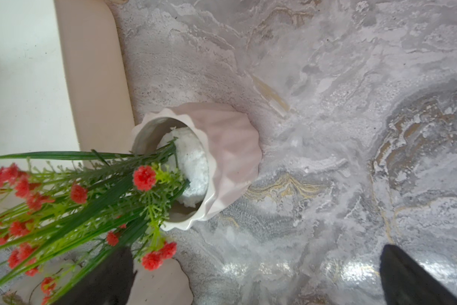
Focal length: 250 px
Input: Measure the sideways offset of the red-flowered pot at (x=223, y=153) from the jaws.
Output: left 0.023 meters
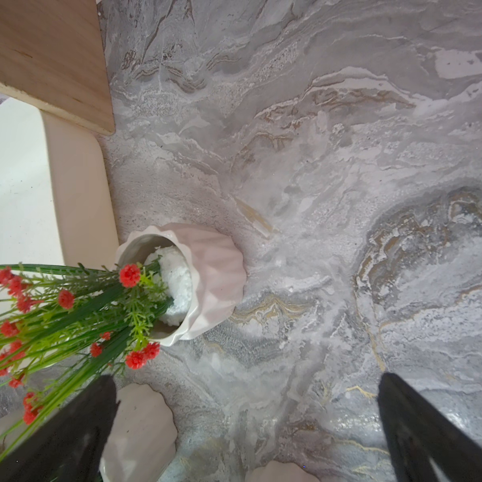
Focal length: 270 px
Input: Measure the sideways offset of the box-side pot at (x=213, y=271) from the jaws.
Output: left 0.025 meters
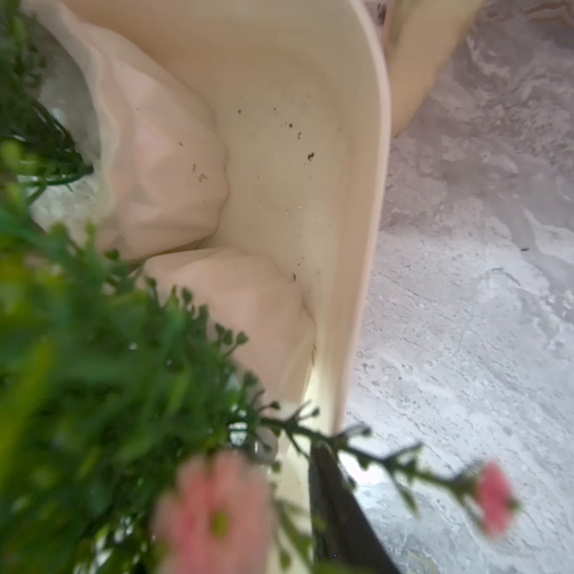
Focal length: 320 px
Input: Measure the sideways offset of the storage box at (x=301, y=125) from the jaws.
Output: right 0.016 meters
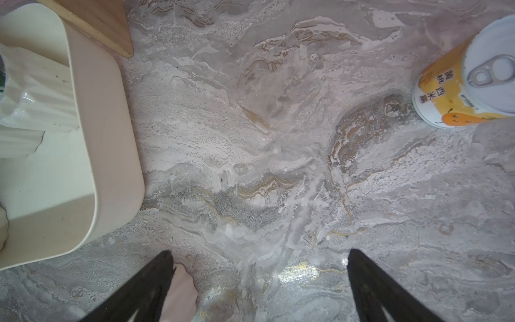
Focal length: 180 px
Input: Measure the sideways offset of the yellow tin can at (x=451, y=92) from the jaws.
Output: right 0.173 meters
